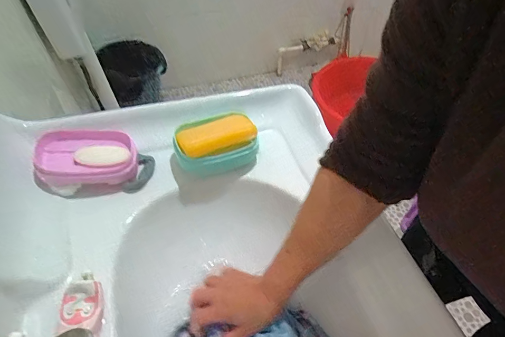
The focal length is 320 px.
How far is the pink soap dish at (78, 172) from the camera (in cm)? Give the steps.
Edges: (32, 160), (137, 154)
Actual size ≈ 14.4 cm
Size in the image = sqrt((137 - 32)^2 + (160 - 154)^2) = 105 px
Depth = focal length * actual size / size in the image = 320 * 14.4 / 105 = 43.9 cm
